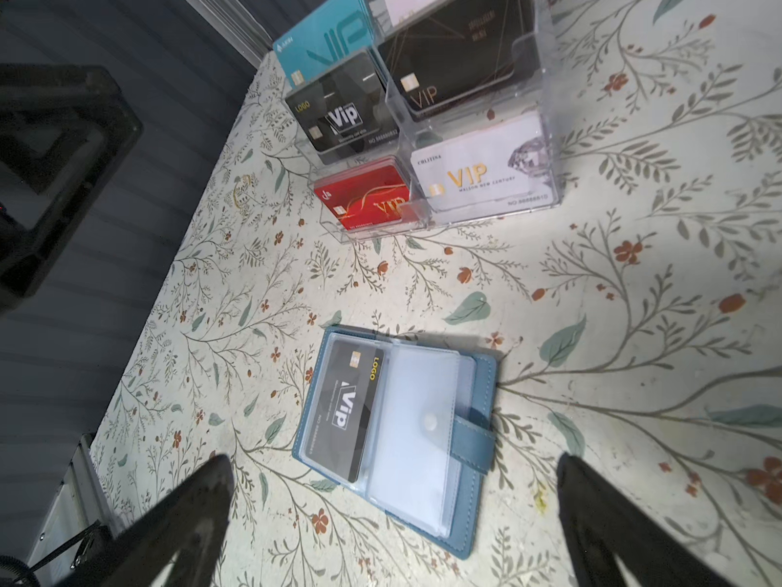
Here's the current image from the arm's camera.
Q: From the camera's view, is it false that the white VIP card at column 487, row 166 is to the left of the gripper?
A: yes
Q: If the robot collected items in top-down order as shown in the photo, which of the black card at column 336, row 431 or the red card at column 362, row 196 would be collected earlier?
A: the red card
